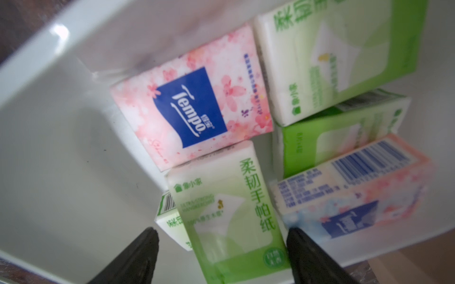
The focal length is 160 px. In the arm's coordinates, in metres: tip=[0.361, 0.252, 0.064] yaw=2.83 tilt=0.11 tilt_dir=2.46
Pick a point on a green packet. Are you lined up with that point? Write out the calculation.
Green packet: pixel (217, 185)
Spot straight below the gripper: (223, 233)
Offset right in the image ≈ -0.002 m
Offset up in the image ≈ 0.029 m
Image right, in the arm's axes = (cos(yaw), sin(yaw)) = (cos(2.83), sin(2.83)) = (-0.952, 0.307)
Image up, in the arm's axes = (-sin(yaw), cos(yaw)) = (-0.307, -0.952)
Move = offset right × image right + offset up × image up = -0.002 × (-0.952, 0.307) + 0.029 × (-0.307, -0.952) = (-0.007, -0.028) m
Goal = tip + move = (0.361, 0.252) + (-0.007, -0.028) = (0.354, 0.224) m
Length of the move = √((-0.007)² + (-0.028)²) = 0.029 m
Lined up (within 0.02 m)? 0.029 ≥ 0.02, so no
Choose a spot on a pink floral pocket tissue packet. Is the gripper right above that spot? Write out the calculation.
Pink floral pocket tissue packet: pixel (193, 107)
Spot straight below the gripper: (223, 233)
Offset right in the image ≈ -0.014 m
Offset up in the image ≈ 0.065 m
Image right, in the arm's axes = (cos(yaw), sin(yaw)) = (cos(2.83), sin(2.83)) = (-0.952, 0.307)
Image up, in the arm's axes = (-sin(yaw), cos(yaw)) = (-0.307, -0.952)
Move = offset right × image right + offset up × image up = -0.014 × (-0.952, 0.307) + 0.065 × (-0.307, -0.952) = (-0.007, -0.066) m
Goal = tip + move = (0.361, 0.252) + (-0.007, -0.066) = (0.354, 0.186) m
Length of the move = √((-0.007)² + (-0.066)²) = 0.066 m
Lined up (within 0.02 m)? 0.066 ≥ 0.02, so no
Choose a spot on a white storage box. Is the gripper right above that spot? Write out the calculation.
White storage box: pixel (81, 195)
Spot straight below the gripper: (223, 233)
Offset right in the image ≈ -0.094 m
Offset up in the image ≈ 0.008 m
Image right, in the arm's axes = (cos(yaw), sin(yaw)) = (cos(2.83), sin(2.83)) = (-0.952, 0.307)
Image up, in the arm's axes = (-sin(yaw), cos(yaw)) = (-0.307, -0.952)
Move = offset right × image right + offset up × image up = -0.094 × (-0.952, 0.307) + 0.008 × (-0.307, -0.952) = (0.087, -0.036) m
Goal = tip + move = (0.361, 0.252) + (0.087, -0.036) = (0.448, 0.216) m
Length of the move = √(0.087² + (-0.036)²) = 0.094 m
Lined up (within 0.02 m)? 0.094 ≥ 0.02, so no
